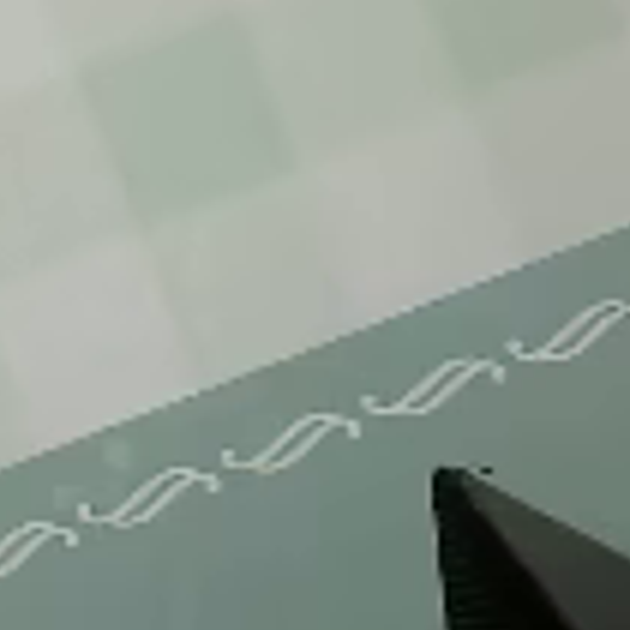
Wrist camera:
- How distant is the surface at x=207, y=471 from the surface at x=519, y=435?
A: 14.8 centimeters B: 7.1 centimeters
- B: 7.1 centimeters
- Give me the depth of the surface at x=207, y=471.
A: 8.7 centimeters B: 32.6 centimeters C: 21.0 centimeters D: 13.5 centimeters
- B: 32.6 centimeters
- I'm wondering how far the surface at x=15, y=27 is from the surface at x=483, y=195.
A: 6.0 centimeters B: 11.0 centimeters
- B: 11.0 centimeters
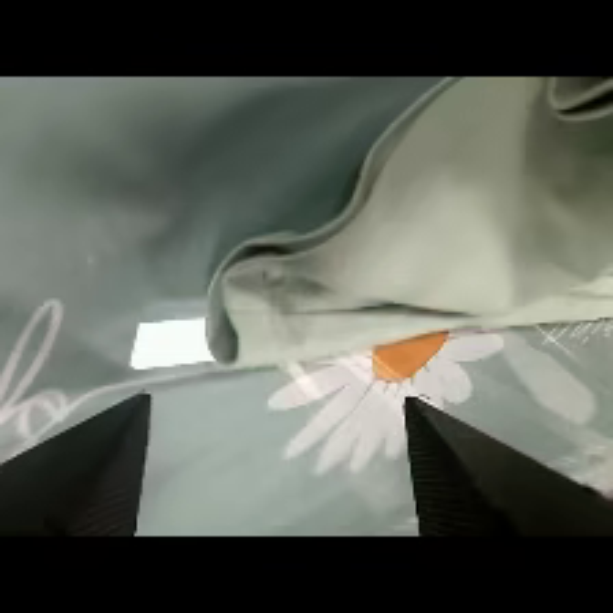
- How distant is the surface at x=543, y=105 from the surface at x=387, y=307?
A: 12.3 centimeters B: 8.4 centimeters
- B: 8.4 centimeters
- Give me the depth of the surface at x=258, y=162.
A: 17.0 centimeters B: 28.0 centimeters
- A: 17.0 centimeters
- I'm wondering how far the surface at x=258, y=162 is from the surface at x=441, y=392.
A: 8.8 centimeters B: 14.5 centimeters C: 5.3 centimeters
- B: 14.5 centimeters
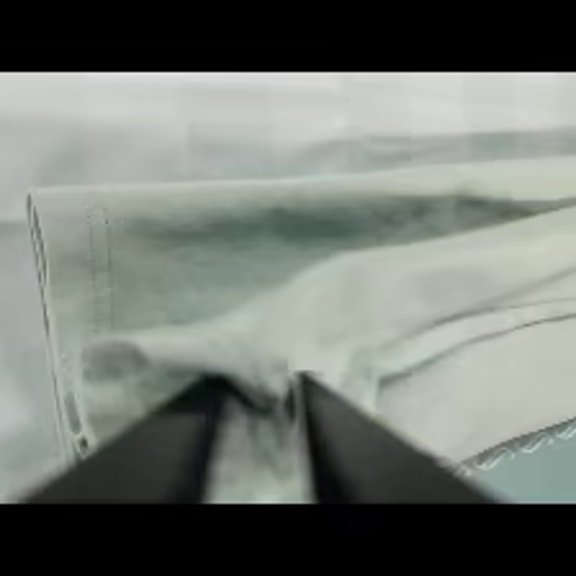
- How distant is the surface at x=330, y=96 from the surface at x=567, y=153?
A: 11.0 centimeters B: 16.7 centimeters C: 25.3 centimeters D: 7.2 centimeters
- B: 16.7 centimeters
- Give me the depth of the surface at x=330, y=96.
A: 27.1 centimeters B: 14.7 centimeters
- A: 27.1 centimeters
- I'm wondering how far the surface at x=348, y=129 is from the surface at x=513, y=106.
A: 11.3 centimeters B: 22.8 centimeters
- A: 11.3 centimeters
